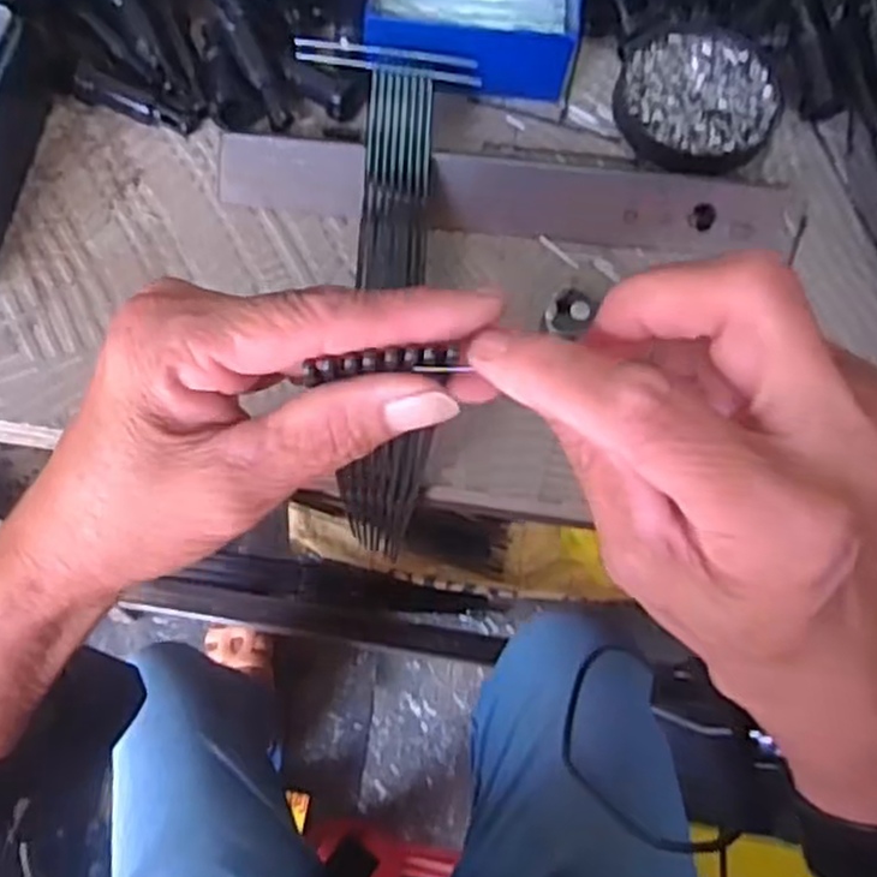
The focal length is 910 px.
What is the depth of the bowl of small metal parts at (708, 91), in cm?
49.8
